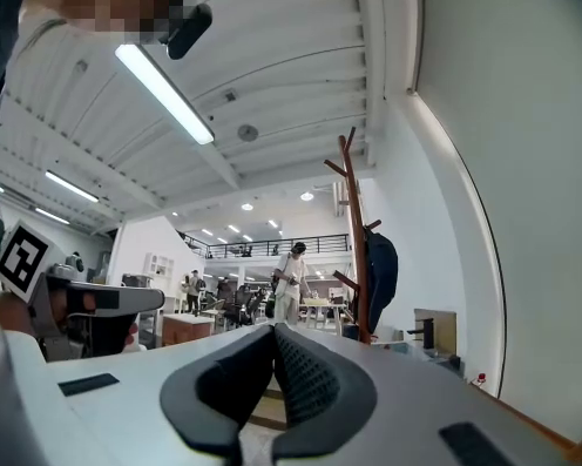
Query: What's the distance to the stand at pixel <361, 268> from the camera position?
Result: 0.50 meters
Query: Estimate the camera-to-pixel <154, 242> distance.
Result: 3.95 meters
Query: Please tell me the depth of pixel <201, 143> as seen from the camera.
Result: 1.71 meters
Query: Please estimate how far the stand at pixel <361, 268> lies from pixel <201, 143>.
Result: 2.02 meters
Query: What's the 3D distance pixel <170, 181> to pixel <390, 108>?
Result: 3.50 meters
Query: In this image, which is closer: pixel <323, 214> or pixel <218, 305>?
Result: pixel <218, 305>
